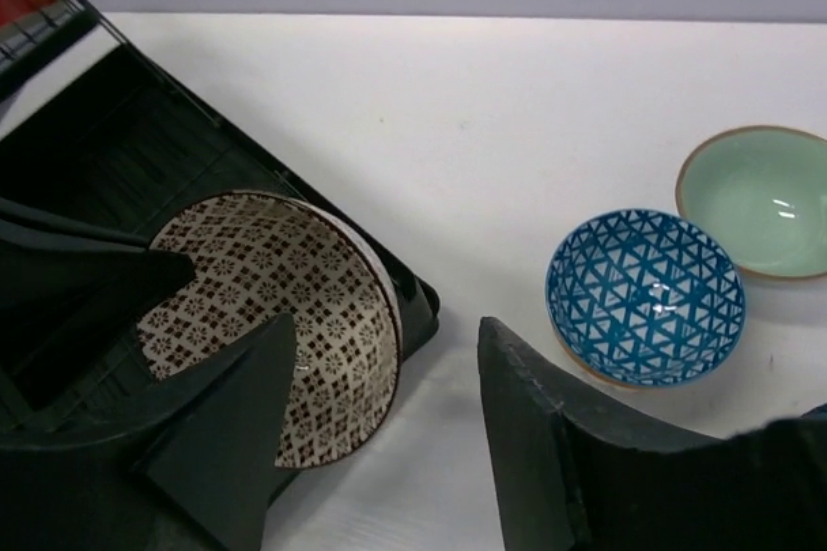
Question: If the image centre were the origin and the x-axis pointed left, would the blue-and-white triangle-patterned ceramic bowl at pixel (644, 293)'s x value be negative or positive?
a. positive b. negative
Answer: b

Question: Which half of the photo would you search to find the lattice bowl at pixel (272, 255), left or right?
a. left b. right
Answer: a

